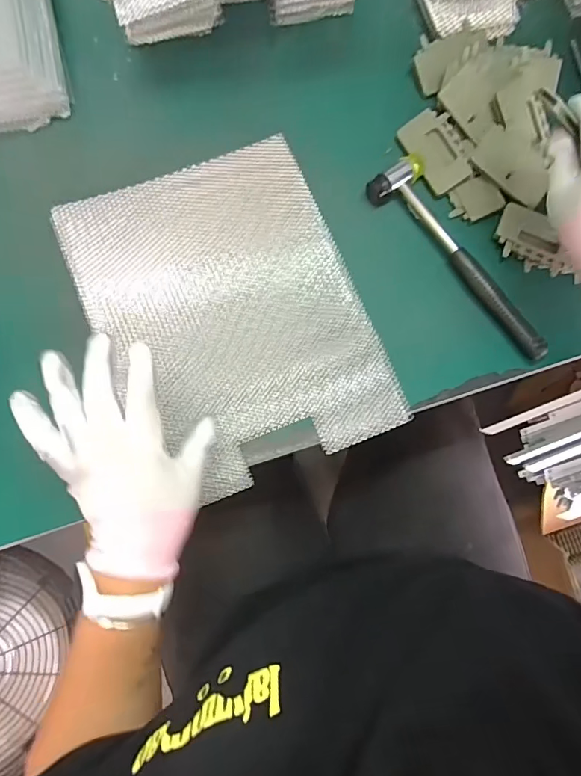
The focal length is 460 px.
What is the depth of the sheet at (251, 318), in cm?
45.4
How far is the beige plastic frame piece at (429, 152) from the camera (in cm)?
48.4
